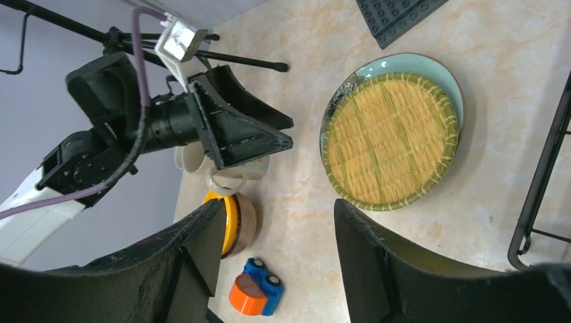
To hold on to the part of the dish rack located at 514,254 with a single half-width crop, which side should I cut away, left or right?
left
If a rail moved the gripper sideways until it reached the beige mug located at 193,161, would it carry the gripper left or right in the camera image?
left
